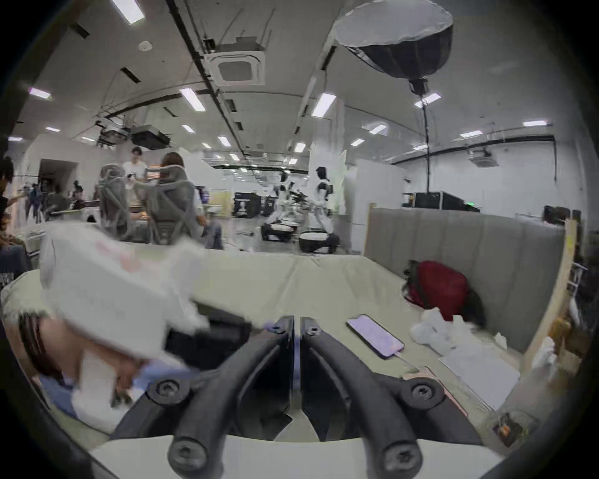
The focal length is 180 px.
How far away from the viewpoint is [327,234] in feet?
9.950

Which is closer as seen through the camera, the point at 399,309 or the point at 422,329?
the point at 422,329

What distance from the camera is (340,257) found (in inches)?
43.54

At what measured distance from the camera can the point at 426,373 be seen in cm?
22.8

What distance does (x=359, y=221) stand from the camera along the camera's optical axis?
3.042 meters

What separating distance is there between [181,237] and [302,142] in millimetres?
6723

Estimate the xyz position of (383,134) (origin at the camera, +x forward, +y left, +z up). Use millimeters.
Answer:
(5954, -3464, 4315)

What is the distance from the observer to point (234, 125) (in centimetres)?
588.8

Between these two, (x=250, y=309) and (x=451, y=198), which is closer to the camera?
(x=250, y=309)

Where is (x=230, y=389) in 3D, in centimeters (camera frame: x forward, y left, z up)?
(4.4, 2.4, -5.2)

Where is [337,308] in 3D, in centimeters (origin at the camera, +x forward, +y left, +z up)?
(51.2, -11.6, -21.0)

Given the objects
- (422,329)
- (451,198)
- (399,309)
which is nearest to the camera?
(422,329)

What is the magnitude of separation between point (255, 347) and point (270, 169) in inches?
308.70

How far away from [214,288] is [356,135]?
7.487 meters

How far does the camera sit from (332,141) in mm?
5457

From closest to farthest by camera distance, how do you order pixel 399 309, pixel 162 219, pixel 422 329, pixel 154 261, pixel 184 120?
pixel 422 329 → pixel 399 309 → pixel 154 261 → pixel 162 219 → pixel 184 120

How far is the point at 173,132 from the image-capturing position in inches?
199.42

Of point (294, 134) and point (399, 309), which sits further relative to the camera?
point (294, 134)

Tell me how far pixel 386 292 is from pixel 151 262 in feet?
3.539

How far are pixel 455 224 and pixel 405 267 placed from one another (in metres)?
0.329

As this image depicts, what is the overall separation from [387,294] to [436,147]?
7.888m

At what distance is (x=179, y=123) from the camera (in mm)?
5029

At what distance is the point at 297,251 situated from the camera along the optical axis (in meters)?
3.103
